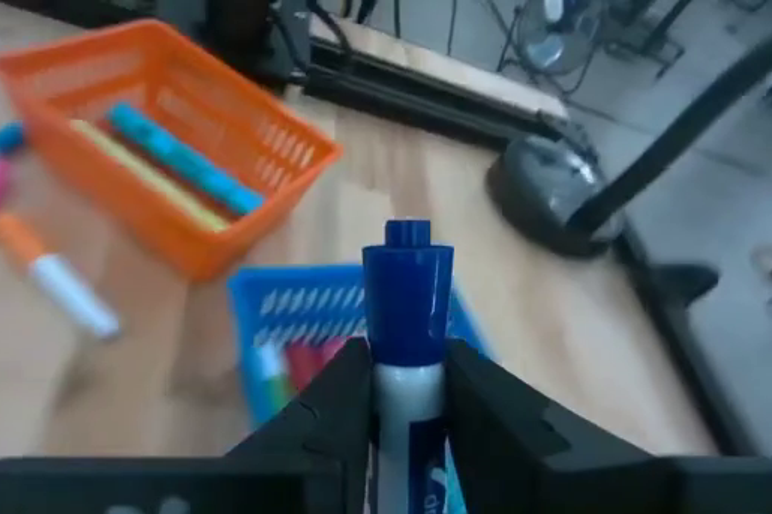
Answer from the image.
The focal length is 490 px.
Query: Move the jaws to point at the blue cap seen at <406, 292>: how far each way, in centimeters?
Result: Left: 0.2 cm, up: 2.1 cm.
